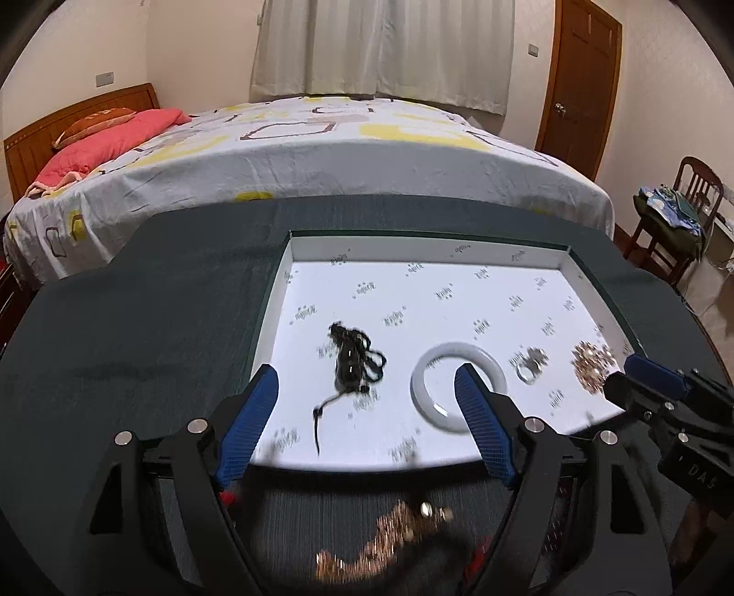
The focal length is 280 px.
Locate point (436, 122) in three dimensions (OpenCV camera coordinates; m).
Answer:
(0.224, -0.559, 0.768)

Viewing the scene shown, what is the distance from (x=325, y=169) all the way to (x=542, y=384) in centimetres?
44.5

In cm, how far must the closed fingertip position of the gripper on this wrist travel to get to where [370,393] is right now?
5.8

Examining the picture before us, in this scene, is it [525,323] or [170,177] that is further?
[170,177]

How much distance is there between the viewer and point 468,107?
1.495 m

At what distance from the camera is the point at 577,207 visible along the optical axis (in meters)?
0.492

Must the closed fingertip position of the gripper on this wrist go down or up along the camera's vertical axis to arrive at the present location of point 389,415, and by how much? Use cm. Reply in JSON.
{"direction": "down", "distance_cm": 4.2}

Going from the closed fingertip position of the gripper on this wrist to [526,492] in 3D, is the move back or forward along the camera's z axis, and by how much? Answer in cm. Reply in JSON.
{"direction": "back", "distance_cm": 8.4}

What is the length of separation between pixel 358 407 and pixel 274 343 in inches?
3.19

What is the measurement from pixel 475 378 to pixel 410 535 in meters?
0.103

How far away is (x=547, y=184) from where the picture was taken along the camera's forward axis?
46.7cm

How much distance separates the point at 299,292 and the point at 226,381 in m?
0.103

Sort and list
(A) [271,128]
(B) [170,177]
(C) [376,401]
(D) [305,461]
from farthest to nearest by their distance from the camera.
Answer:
(A) [271,128], (B) [170,177], (C) [376,401], (D) [305,461]

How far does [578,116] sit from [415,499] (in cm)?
264.6

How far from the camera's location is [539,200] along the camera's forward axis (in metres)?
0.484

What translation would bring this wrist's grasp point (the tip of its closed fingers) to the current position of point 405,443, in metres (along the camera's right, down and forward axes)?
(0.024, 0.055, 0.025)

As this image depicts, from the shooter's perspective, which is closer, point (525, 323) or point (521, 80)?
point (525, 323)

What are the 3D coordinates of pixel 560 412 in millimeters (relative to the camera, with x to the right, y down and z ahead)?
(147, 89, 166)

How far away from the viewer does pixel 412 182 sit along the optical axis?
0.465 metres

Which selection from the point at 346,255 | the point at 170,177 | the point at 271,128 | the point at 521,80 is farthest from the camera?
the point at 521,80

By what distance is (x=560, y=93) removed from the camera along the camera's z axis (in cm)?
133.7

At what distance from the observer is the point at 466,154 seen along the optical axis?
0.444m

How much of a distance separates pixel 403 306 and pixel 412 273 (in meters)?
0.048

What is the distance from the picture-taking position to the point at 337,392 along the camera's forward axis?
18.0cm

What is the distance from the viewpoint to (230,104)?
1409mm

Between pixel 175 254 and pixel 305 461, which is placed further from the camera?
pixel 175 254

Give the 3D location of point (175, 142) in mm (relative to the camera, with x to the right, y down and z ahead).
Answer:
(-568, -455, 602)
